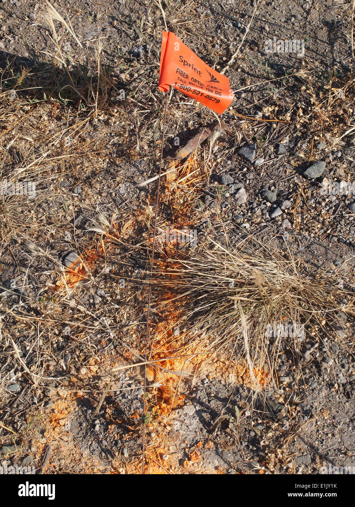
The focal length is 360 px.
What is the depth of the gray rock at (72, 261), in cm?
233.4
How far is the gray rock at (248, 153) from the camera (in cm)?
260.2
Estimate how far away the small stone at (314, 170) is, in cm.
250.2
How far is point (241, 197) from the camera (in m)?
2.479
